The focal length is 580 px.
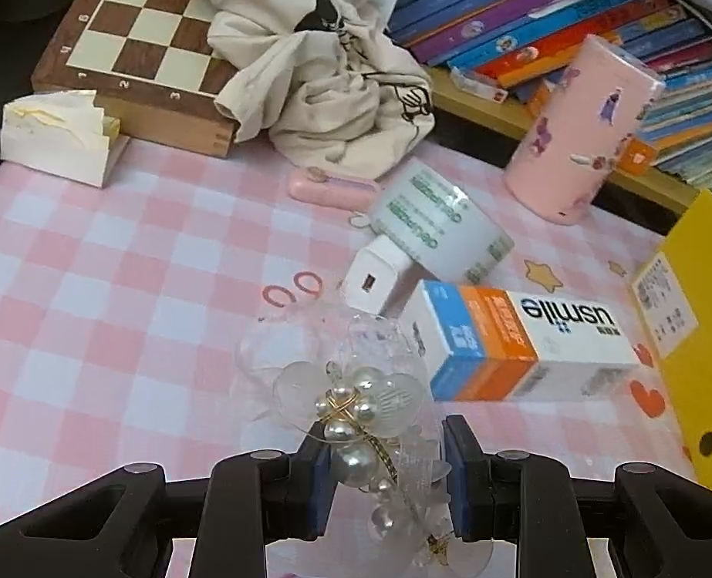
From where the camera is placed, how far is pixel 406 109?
467 millimetres

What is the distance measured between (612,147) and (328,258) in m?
0.280

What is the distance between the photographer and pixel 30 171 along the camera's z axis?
321 mm

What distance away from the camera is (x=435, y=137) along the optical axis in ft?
1.888

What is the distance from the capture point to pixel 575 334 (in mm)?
330

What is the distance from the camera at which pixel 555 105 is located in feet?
1.538

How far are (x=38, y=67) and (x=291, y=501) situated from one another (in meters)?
0.357

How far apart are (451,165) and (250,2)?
0.245 m

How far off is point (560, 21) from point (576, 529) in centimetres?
59.1

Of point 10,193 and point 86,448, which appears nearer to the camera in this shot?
point 86,448

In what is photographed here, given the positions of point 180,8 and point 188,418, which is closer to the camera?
point 188,418

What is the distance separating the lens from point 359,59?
1.446ft

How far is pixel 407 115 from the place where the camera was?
1.552ft

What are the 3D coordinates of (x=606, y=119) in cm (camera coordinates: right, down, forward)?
(21.0, -14.4, 44.1)

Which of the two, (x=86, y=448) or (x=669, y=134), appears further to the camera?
(x=669, y=134)

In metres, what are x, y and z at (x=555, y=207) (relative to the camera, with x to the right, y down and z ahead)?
(0.182, -0.075, 0.503)

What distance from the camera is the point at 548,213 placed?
1.662 ft

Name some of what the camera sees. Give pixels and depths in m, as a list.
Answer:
- pink cylinder (583,129): 0.455 m
- tape roll (440,230): 0.315 m
- usmile box (517,349): 0.300 m
- white charger (371,283): 0.328 m
- tissue pack (59,137): 0.311 m
- chessboard (140,45): 0.353 m
